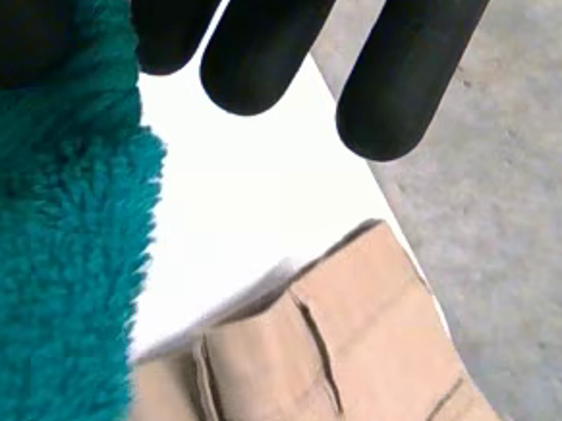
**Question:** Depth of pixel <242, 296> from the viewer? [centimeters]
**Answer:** 47.3 centimeters

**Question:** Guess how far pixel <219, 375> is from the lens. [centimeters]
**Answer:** 29.4 centimeters

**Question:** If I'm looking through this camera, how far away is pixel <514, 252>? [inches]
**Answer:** 27.7 inches

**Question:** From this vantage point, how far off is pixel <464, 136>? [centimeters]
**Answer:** 68.2 centimeters

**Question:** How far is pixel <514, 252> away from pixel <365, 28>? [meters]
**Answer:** 0.231 meters

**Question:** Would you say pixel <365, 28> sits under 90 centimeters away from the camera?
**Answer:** yes

